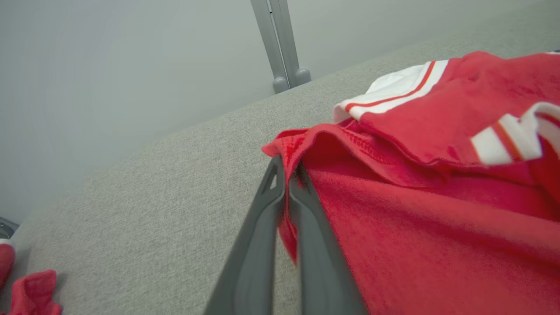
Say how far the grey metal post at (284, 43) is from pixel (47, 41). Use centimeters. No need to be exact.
Roughly 48cm.
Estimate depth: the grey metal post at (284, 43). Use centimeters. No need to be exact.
Its depth is about 51cm.
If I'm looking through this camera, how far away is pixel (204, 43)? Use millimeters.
Somewhere near 467mm.
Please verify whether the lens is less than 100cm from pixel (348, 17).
Yes.
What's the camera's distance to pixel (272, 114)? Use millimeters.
239mm.
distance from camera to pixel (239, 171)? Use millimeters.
The camera is 186mm from pixel (239, 171).
